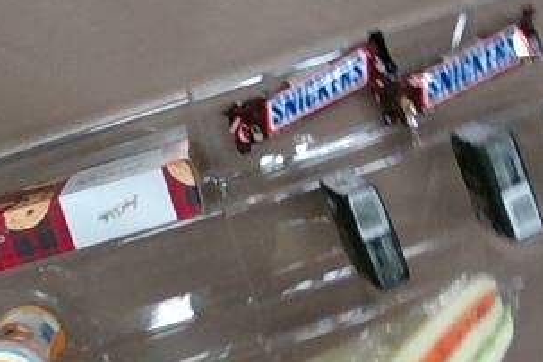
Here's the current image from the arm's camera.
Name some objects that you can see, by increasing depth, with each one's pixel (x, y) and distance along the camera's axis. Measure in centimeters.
- small black box: [490, 160], 45.0 cm
- small black box: [371, 244], 45.4 cm
- Snickers candy bar: [488, 58], 53.7 cm
- Snickers candy bar: [251, 122], 54.0 cm

